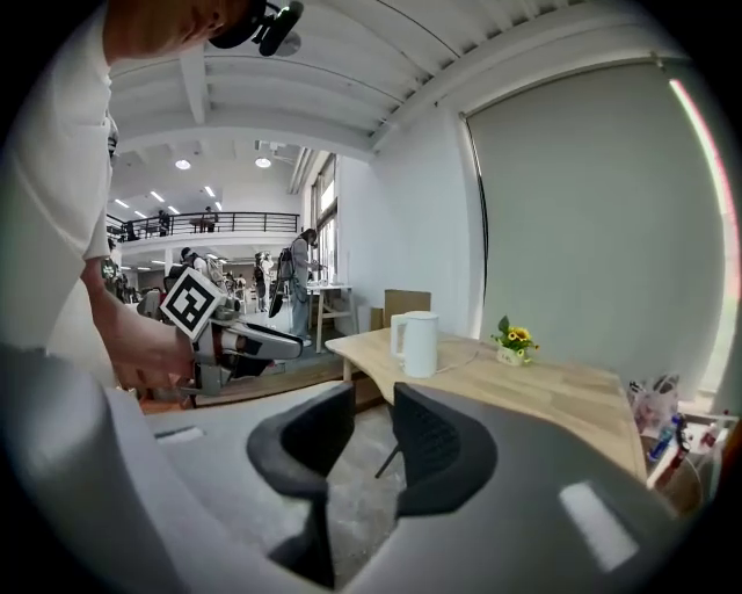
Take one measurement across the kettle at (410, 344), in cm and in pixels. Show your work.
Physical span ~ 17.2 cm
Edges: (391, 344), (436, 344)
Span in the image = 436 - 391 = 45 px
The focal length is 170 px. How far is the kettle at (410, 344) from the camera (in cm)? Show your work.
Depth = focal length * physical span / span in the image = 170 * 17.2 / 45 = 65.0 cm
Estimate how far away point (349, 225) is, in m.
2.634
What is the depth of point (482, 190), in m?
1.115
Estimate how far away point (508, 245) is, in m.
1.025
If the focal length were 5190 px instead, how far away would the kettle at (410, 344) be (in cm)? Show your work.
Depth = focal length * physical span / span in the image = 5190 * 17.2 / 45 = 1983.7 cm
